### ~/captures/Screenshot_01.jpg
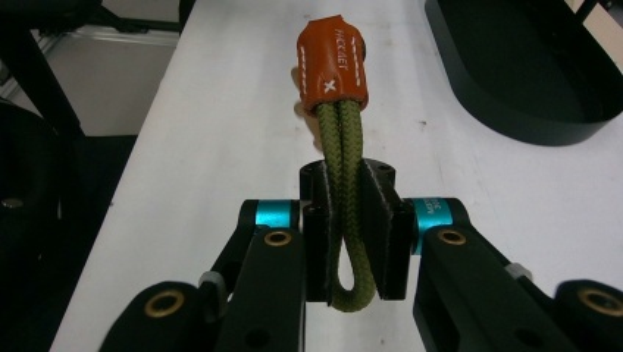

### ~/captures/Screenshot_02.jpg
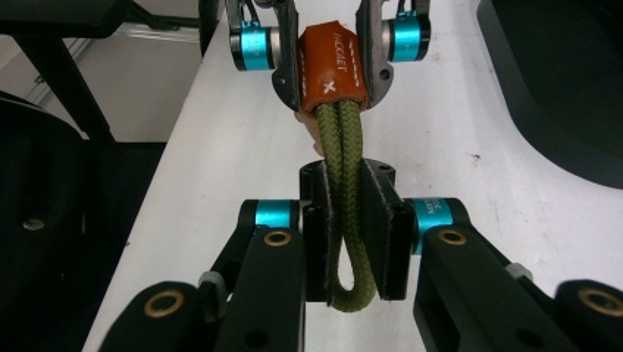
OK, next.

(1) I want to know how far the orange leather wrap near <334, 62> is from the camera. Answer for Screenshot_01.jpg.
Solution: Around 9.0 centimetres
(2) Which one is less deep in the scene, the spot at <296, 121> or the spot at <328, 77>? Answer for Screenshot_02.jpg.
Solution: The spot at <328, 77>
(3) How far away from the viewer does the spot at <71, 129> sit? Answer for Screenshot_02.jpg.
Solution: Around 44.1 centimetres
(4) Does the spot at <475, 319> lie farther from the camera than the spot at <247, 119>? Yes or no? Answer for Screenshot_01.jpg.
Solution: No
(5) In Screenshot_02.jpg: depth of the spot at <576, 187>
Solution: Around 24.4 centimetres
